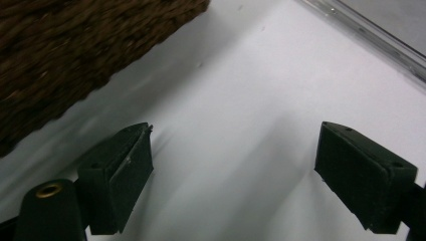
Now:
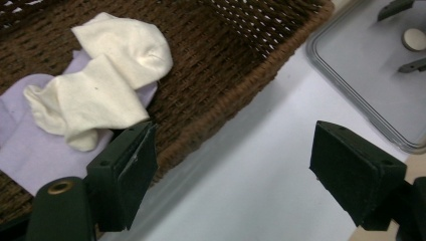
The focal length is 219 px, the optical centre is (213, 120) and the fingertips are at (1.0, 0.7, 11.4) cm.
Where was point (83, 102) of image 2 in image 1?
out of view
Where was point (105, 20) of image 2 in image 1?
out of view
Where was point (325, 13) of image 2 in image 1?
out of view
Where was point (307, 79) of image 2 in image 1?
[277, 12]
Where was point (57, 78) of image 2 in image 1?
out of view
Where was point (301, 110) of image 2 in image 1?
[270, 64]
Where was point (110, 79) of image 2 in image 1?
out of view
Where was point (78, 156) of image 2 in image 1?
out of view
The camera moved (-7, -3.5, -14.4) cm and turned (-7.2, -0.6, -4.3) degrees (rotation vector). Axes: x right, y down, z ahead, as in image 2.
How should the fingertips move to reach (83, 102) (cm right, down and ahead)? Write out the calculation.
Match in image 1: out of view, so can't triangulate
Depth by eye ≈ 20.5 cm
Right of the camera = (x - centre x) · depth / focal length = (83 - 213) · 20.5 / 219 = -12.2 cm
Down from the camera = (y - centre y) · depth / focal length = (102 - 120) · 20.5 / 219 = -1.7 cm
From the fingertips = (right, down, depth) - fingertips = (-12.2, -1.7, 20.5) - (1.0, 0.7, 11.4) = (-13.2, -2.4, 9.1) cm
Between the fingers? no
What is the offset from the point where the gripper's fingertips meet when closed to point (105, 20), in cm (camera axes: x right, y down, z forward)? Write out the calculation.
Match in image 1: out of view, so can't triangulate
Depth by eye ≈ 22.9 cm
Right of the camera ≈ -11.4 cm
Down from the camera ≈ -10.6 cm
From the fingertips = (right, down, depth) - fingertips = (-11.4, -10.6, 22.9) - (1.0, 0.7, 11.4) = (-12.4, -11.3, 11.5) cm
Between the fingers? no
